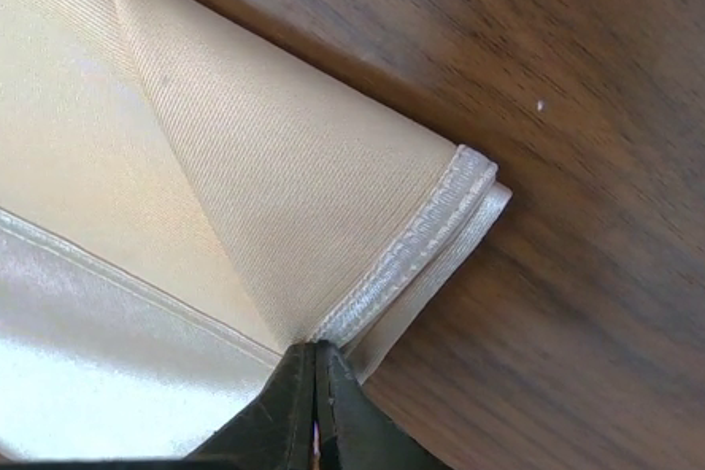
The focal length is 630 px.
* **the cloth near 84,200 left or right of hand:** Left.
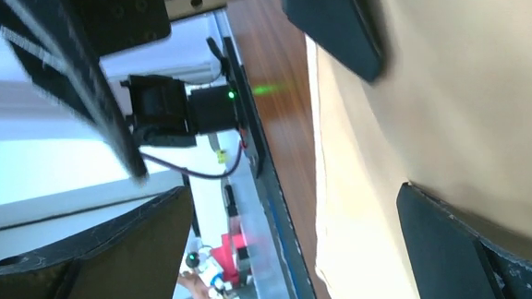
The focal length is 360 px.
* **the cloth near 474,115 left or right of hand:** Right.
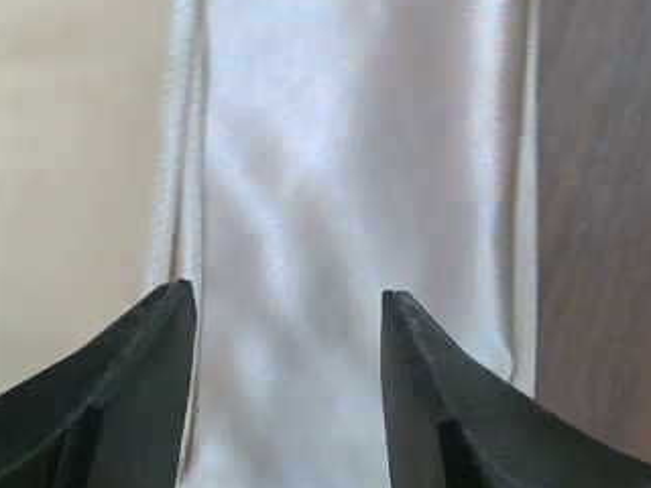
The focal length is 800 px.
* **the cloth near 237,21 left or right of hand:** Left.
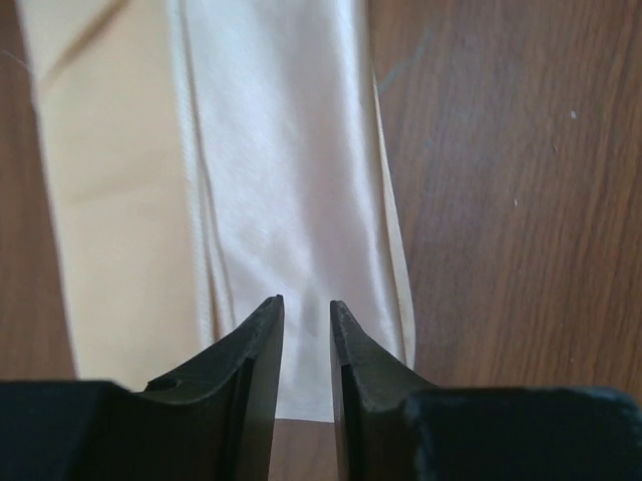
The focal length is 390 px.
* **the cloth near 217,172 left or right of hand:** Left.
